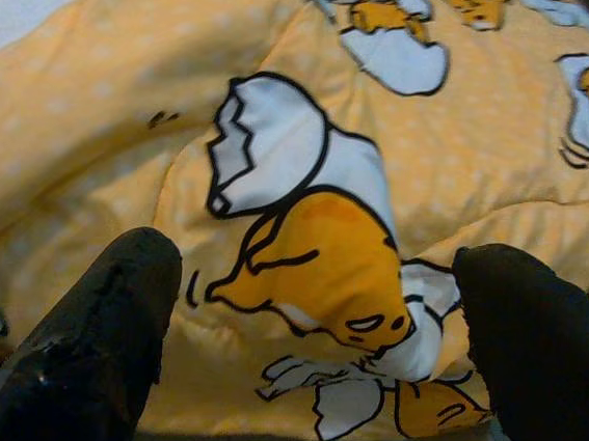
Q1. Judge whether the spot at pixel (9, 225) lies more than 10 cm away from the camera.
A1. Yes

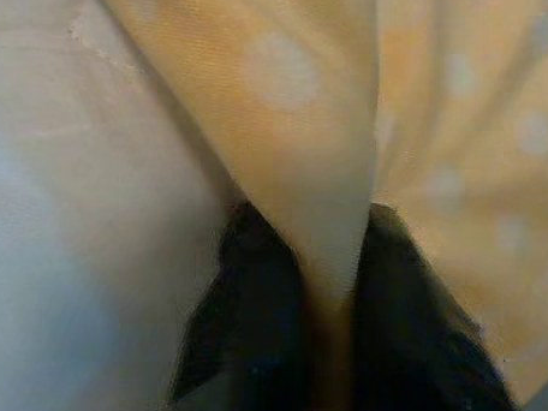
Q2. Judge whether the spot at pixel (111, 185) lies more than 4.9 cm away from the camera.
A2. Yes

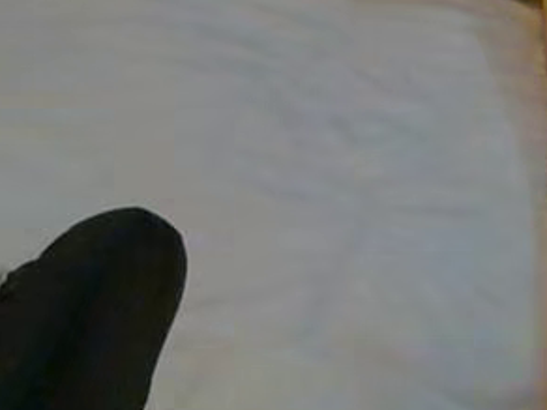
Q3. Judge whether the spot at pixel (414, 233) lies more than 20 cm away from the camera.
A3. Yes

